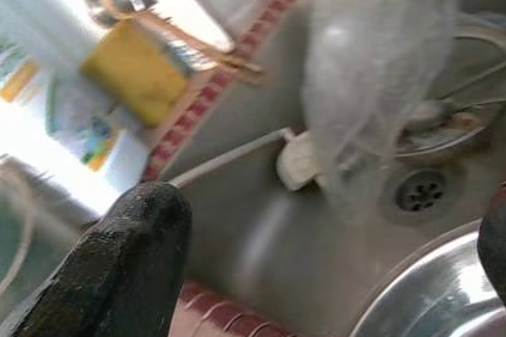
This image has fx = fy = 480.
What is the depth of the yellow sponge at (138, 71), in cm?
50.2
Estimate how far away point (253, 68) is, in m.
0.514
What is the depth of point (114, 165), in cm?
41.5
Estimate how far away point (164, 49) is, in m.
0.514
